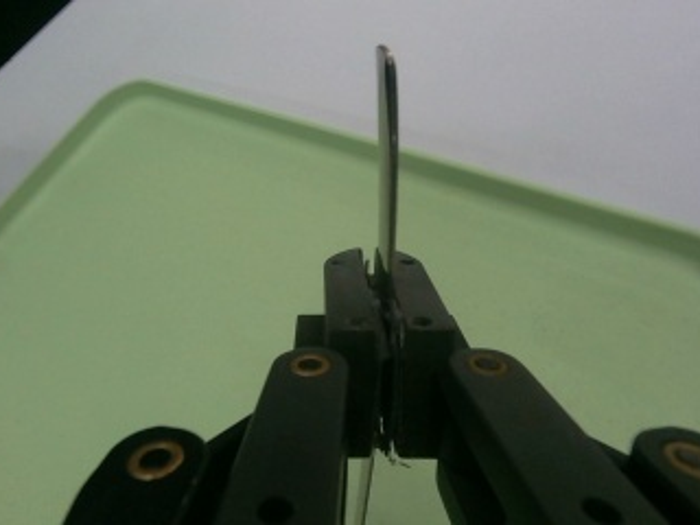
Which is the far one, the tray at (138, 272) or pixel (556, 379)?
the tray at (138, 272)
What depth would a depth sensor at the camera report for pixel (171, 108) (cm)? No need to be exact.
31 cm
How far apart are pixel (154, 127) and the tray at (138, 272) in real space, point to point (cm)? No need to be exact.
11 cm
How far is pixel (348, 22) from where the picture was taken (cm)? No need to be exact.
30 cm
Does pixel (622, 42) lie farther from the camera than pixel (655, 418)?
yes
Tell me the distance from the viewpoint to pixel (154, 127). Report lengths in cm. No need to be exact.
30 cm
